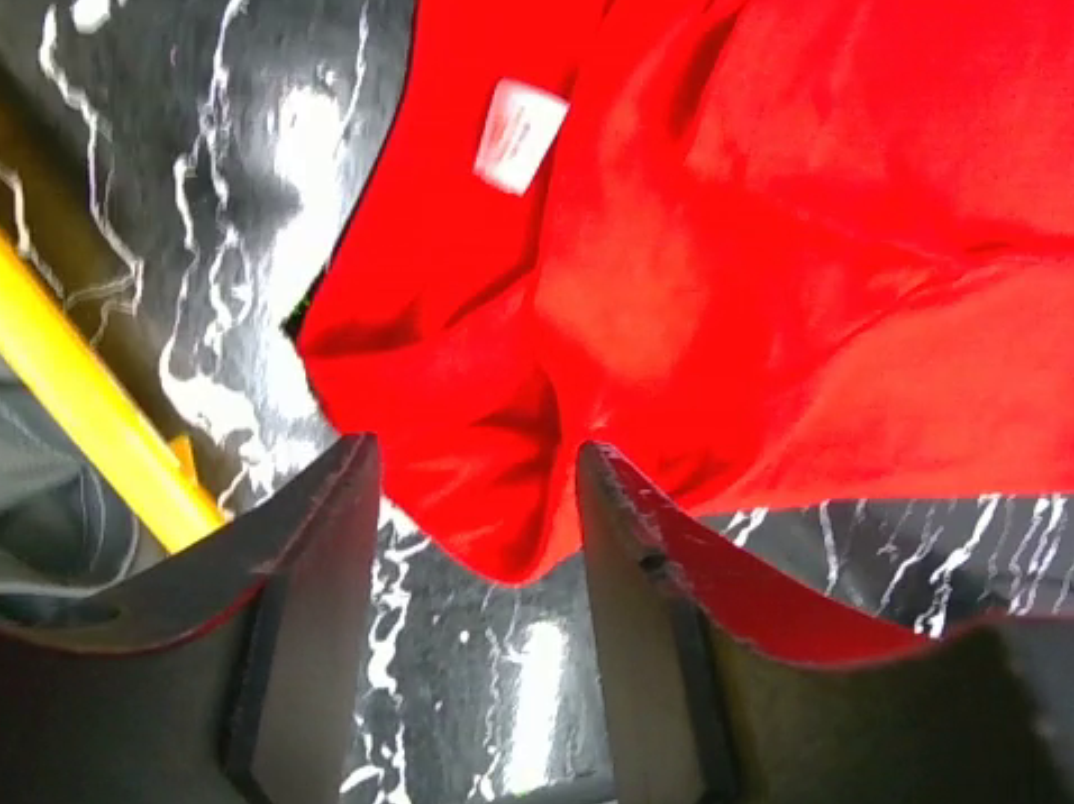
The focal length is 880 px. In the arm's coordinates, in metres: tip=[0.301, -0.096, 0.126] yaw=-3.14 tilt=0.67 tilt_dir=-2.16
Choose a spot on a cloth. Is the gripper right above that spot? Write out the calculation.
Cloth: pixel (852, 236)
Spot straight below the gripper: (321, 294)
Offset right in the picture ≈ 0.188 m
Offset up in the picture ≈ 0.006 m
Picture right, in the arm's axes = (cos(yaw), sin(yaw)) = (cos(-3.14), sin(-3.14)) = (-1.000, -0.002)
Picture up, in the arm's axes = (-sin(yaw), cos(yaw)) = (0.002, -1.000)
Move = offset right · picture right + offset up · picture up = 0.188 · (-1.000, -0.002) + 0.006 · (0.002, -1.000) = (-0.188, -0.006) m
New position = tip + move = (0.301, -0.096) + (-0.188, -0.006) = (0.113, -0.102) m
Distance to move = √((-0.188)² + (-0.006)²) = 0.188 m
Lined up (within 0.02 m)? 0.188 ≥ 0.02, so no
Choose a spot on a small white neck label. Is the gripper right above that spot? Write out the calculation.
Small white neck label: pixel (522, 122)
Spot straight below the gripper: (321, 294)
Offset right in the picture ≈ 0.053 m
Offset up in the picture ≈ 0.048 m
Picture right, in the arm's axes = (cos(yaw), sin(yaw)) = (cos(-3.14), sin(-3.14)) = (-1.000, -0.002)
Picture up, in the arm's axes = (-sin(yaw), cos(yaw)) = (0.002, -1.000)
Move = offset right · picture right + offset up · picture up = 0.053 · (-1.000, -0.002) + 0.048 · (0.002, -1.000) = (-0.053, -0.048) m
New position = tip + move = (0.301, -0.096) + (-0.053, -0.048) = (0.248, -0.144) m
Distance to move = √((-0.053)² + (-0.048)²) = 0.072 m
Lined up (within 0.02 m)? 0.072 ≥ 0.02, so no
